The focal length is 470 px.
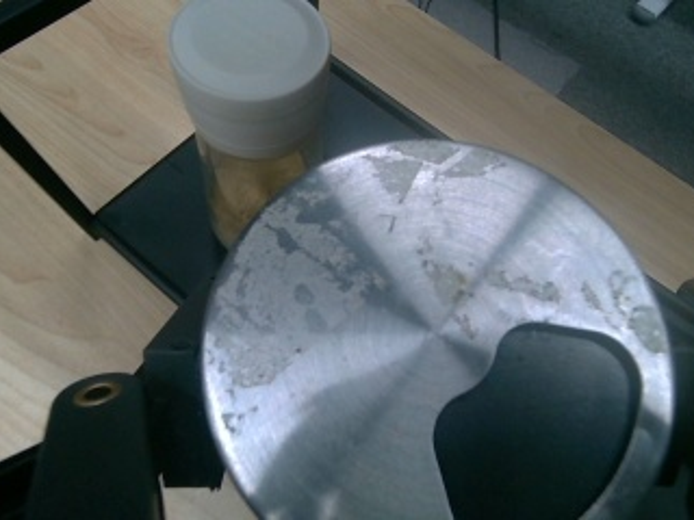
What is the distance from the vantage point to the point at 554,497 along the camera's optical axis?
0.064 meters

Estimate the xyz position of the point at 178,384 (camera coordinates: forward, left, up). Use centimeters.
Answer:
(7.7, 2.7, -2.0)

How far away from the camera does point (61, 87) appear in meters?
0.356

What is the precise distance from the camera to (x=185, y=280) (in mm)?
299

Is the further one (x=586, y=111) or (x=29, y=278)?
(x=586, y=111)

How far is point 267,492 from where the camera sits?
0.063 metres

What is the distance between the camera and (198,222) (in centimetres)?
31.7

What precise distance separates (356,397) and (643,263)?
35.4 centimetres

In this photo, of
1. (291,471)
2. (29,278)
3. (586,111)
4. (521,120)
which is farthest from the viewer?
(586,111)

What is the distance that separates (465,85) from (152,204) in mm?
271

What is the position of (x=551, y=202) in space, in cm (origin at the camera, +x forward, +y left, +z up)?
(7.6, -3.3, 0.9)

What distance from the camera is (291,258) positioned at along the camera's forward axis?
7.2 cm

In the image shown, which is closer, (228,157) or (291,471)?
(291,471)

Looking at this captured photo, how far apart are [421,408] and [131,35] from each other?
1.384 feet

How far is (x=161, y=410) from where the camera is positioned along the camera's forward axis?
76 mm

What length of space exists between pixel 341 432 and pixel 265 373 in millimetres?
13

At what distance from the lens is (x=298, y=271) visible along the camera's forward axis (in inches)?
2.82

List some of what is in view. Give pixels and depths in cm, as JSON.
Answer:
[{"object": "scuffed metal lid", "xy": [434, 336], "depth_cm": 6.9}]
